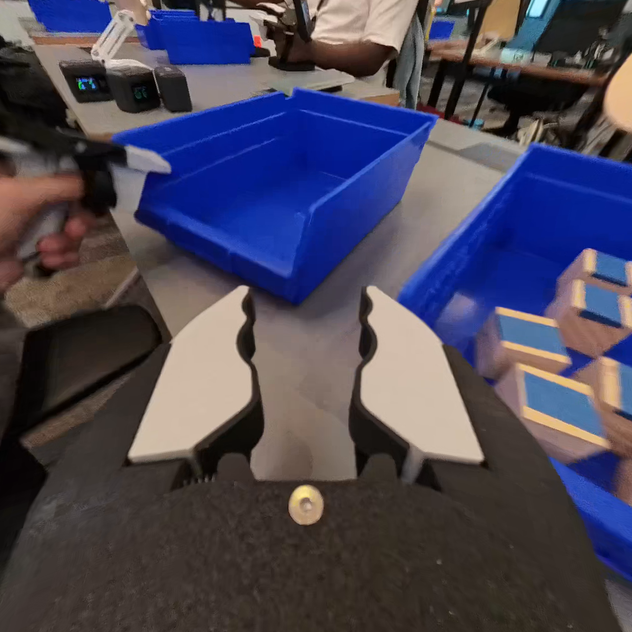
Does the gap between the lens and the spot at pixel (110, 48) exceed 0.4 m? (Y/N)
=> Y
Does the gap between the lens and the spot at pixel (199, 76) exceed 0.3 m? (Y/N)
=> Y
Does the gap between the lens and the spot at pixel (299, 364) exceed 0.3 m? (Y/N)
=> N
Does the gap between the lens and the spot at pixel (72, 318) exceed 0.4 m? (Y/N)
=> N
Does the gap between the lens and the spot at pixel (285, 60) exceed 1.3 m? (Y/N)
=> N
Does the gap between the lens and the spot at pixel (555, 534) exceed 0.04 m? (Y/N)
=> Y
